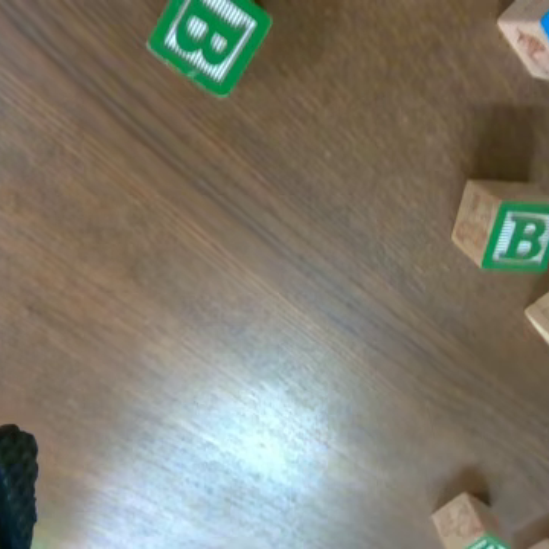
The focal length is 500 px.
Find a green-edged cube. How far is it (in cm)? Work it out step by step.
Position in the image: (511, 220)
Endpoints: (497, 269), (521, 183)
Apparent size = √((521 − 497)² + (269 − 183)²) = 89 px
Actual size ≈ 3.8 cm
Depth = focal length × actual size ÷ apparent size = 500 × 3.8 ÷ 89 = 21.3 cm
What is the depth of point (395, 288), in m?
0.242
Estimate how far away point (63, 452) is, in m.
0.270
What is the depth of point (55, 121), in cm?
19.2
